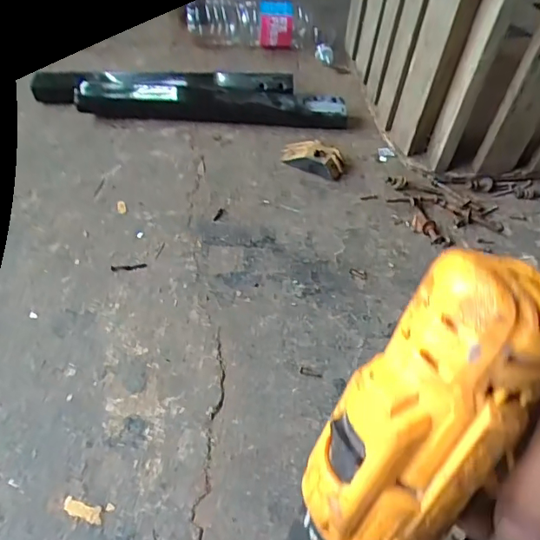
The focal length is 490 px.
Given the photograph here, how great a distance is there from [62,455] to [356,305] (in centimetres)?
35.2

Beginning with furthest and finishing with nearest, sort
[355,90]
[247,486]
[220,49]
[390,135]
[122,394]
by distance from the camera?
[220,49]
[355,90]
[390,135]
[122,394]
[247,486]

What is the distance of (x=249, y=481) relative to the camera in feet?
1.515

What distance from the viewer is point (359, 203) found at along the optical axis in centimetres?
71.1

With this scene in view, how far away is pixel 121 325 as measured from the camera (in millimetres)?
562

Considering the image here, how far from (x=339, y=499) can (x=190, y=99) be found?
795mm

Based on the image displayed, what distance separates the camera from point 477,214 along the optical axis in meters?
0.696

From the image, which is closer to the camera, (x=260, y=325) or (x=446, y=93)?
(x=260, y=325)

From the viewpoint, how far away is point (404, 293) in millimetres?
603

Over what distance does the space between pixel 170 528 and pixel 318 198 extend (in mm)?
464

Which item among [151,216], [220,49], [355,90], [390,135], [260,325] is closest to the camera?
[260,325]

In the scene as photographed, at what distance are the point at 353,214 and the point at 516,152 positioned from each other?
0.253 m

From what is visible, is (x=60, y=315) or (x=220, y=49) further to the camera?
(x=220, y=49)

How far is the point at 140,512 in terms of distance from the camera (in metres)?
0.440

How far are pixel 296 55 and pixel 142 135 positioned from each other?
0.399 m

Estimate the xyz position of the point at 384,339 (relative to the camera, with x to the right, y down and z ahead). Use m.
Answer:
(0.131, 0.079, 0.566)

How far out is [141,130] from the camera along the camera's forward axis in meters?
0.794

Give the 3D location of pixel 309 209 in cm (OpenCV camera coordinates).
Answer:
(5.6, -8.5, 69.7)

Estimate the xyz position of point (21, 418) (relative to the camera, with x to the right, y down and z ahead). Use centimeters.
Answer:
(-24.9, 14.8, 49.6)

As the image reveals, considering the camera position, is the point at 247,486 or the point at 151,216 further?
the point at 151,216

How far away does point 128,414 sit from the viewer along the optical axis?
1.632 feet

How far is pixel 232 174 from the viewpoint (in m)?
0.732

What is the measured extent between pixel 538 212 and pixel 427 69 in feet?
0.858
